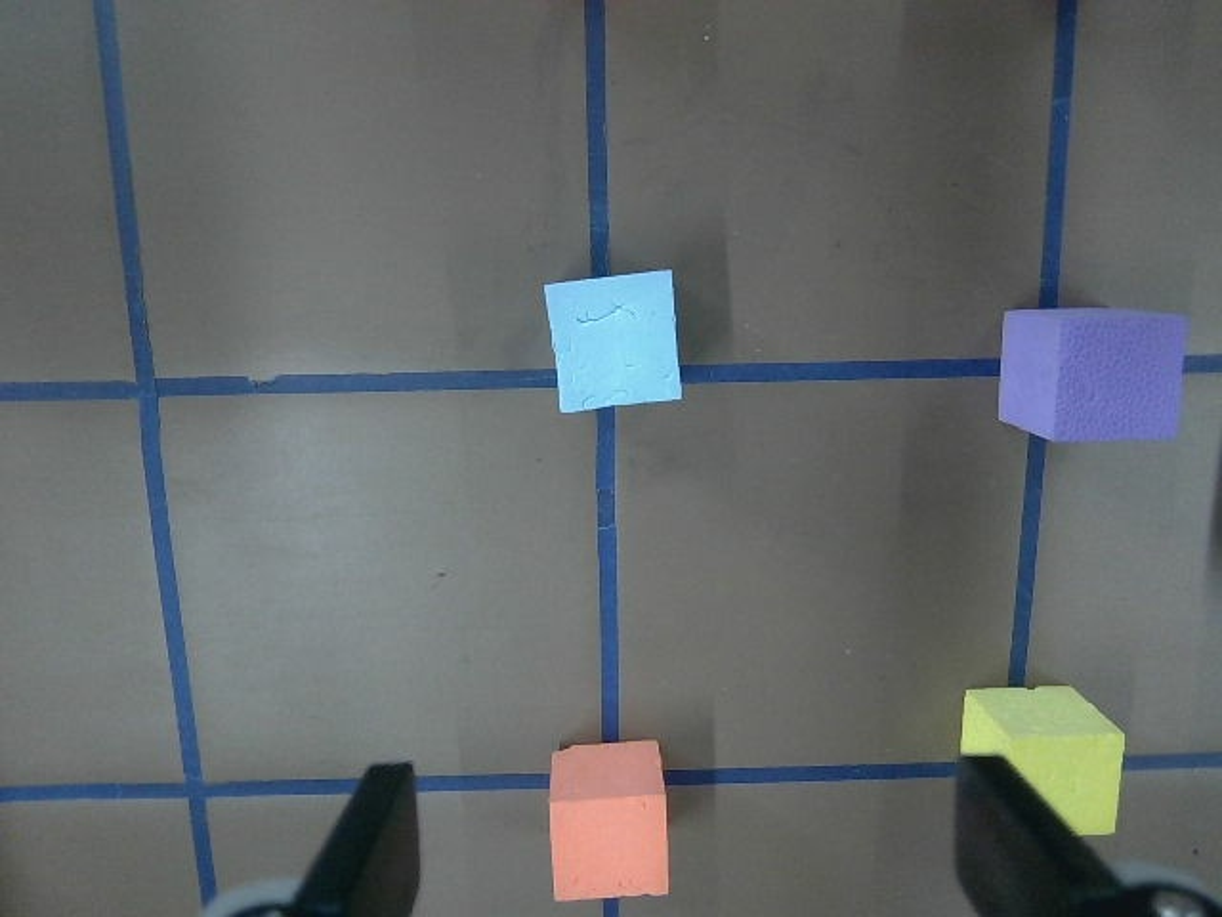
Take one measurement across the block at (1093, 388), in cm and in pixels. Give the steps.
Real size ≈ 6.2 cm
Opposite edges: (1093, 308), (1093, 440)
Size in pixels = 440 - 308 = 132 px
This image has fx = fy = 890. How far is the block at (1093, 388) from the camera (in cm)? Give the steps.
Distance from the camera = focal length · real size / size in pixels = 890 · 6.2 / 132 = 41.8 cm
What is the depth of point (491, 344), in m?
0.470
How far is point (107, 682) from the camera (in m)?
0.504
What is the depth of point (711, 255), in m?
0.463
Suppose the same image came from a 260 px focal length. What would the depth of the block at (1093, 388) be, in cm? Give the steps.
Distance from the camera = focal length · real size / size in pixels = 260 · 6.2 / 132 = 12.2 cm
